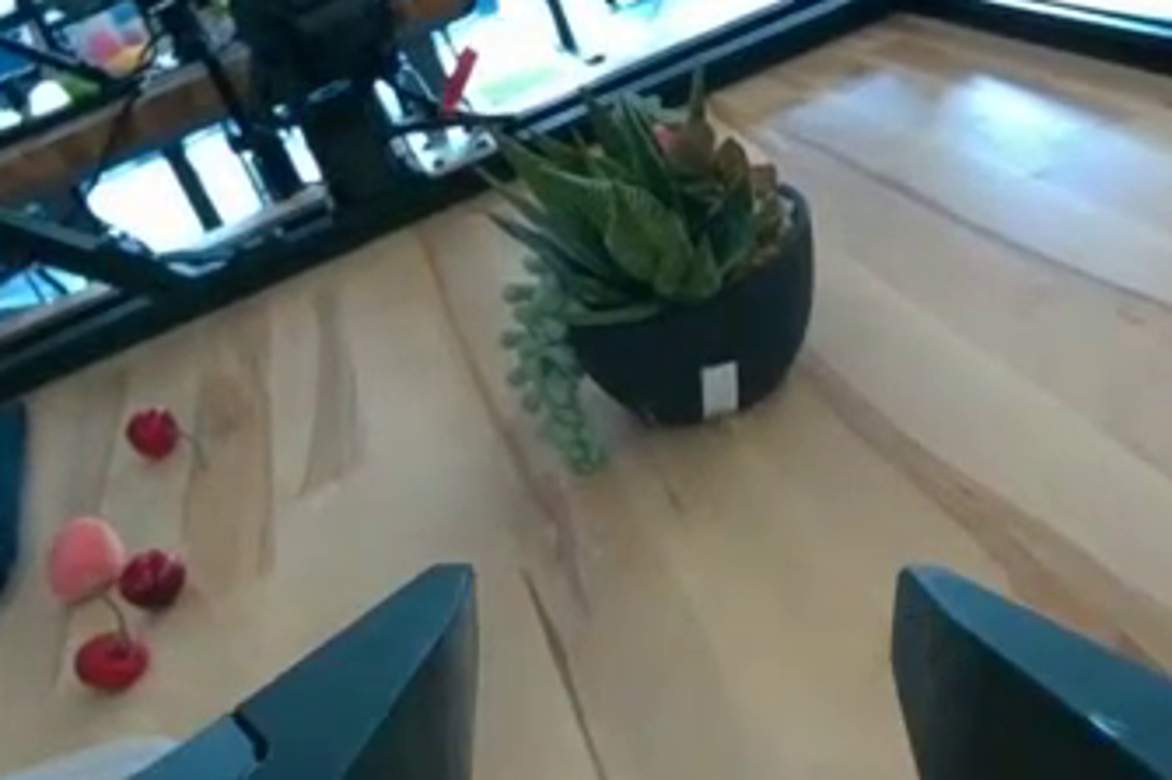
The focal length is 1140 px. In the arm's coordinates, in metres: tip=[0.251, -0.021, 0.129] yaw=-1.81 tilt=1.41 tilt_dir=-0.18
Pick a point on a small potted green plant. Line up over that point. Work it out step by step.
Small potted green plant: at (669, 267)
Going straight down, the gripper lands: below the picture
Offset right in the picture: about -0.015 m
Offset up in the picture: about 0.253 m
Picture right, in the arm's axes = (cos(yaw), sin(yaw)) = (cos(-1.81), sin(-1.81)) = (-0.237, -0.972)
Picture up, in the arm's axes = (-sin(yaw), cos(yaw)) = (0.972, -0.237)
Move = offset right * picture right + offset up * picture up = -0.015 * (-0.237, -0.972) + 0.253 * (0.972, -0.237) = (0.249, -0.045) m
Goal = tip + move = (0.251, -0.021) + (0.249, -0.045) = (0.500, -0.066) m
Length of the move = sqrt(0.249^2 + (-0.045)^2) = 0.253 m
Lined up to begin with (within 0.02 m)? 0.253 >= 0.02, so no
